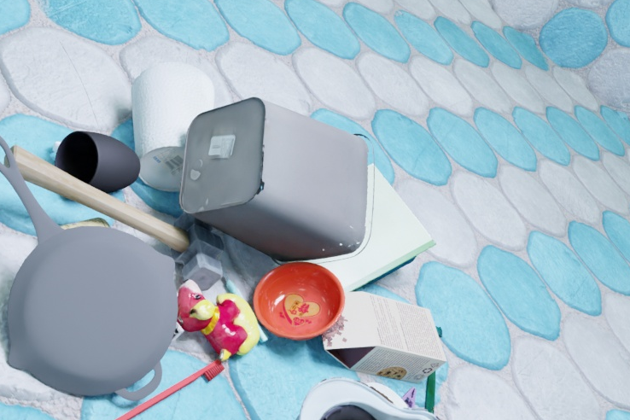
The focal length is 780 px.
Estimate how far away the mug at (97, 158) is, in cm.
109.4
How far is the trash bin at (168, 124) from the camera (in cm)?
119.5
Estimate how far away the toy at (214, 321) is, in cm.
103.1
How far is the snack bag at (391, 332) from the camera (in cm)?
118.0
